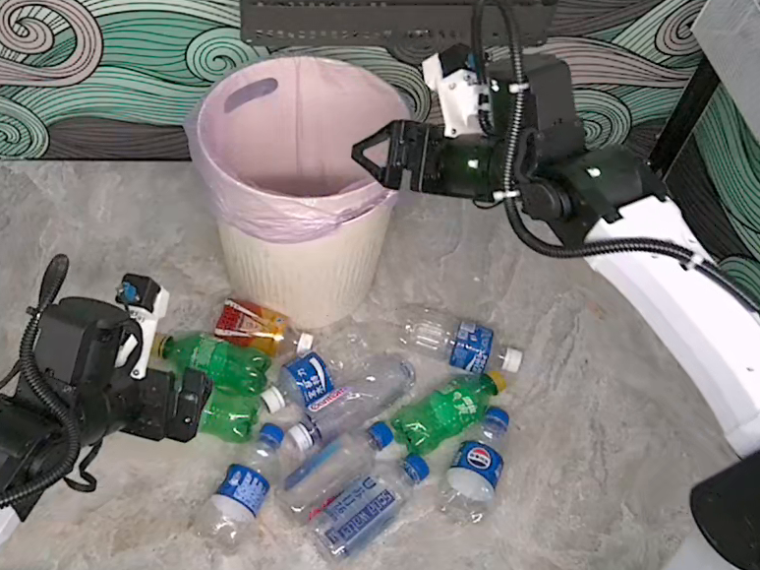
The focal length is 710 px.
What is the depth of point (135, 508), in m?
0.864
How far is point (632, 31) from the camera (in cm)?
108.7
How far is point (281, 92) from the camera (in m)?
0.979
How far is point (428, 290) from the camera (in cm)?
107.0
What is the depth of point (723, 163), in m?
1.106
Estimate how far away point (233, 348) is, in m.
0.963
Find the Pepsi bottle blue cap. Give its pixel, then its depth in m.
(476, 468), 0.832 m
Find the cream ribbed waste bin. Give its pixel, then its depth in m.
(334, 282), 0.931 m
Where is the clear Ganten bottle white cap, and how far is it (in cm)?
(347, 383), 92.3 cm
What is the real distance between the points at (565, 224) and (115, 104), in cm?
83.7
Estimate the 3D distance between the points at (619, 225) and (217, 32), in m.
0.721
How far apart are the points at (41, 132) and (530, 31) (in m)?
0.809
